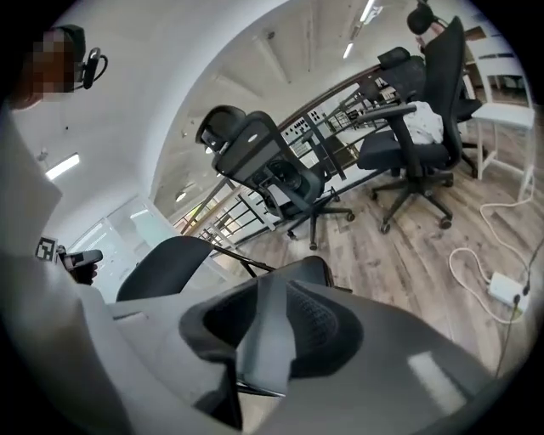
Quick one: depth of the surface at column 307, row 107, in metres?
1.032 metres.
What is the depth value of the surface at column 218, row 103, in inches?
127.4 inches.
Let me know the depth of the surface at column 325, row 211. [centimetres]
108.4 centimetres.
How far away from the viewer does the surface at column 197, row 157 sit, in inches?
196.4 inches.
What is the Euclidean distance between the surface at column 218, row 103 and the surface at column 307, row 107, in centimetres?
413.1 centimetres.
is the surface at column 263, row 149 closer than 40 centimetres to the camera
No.
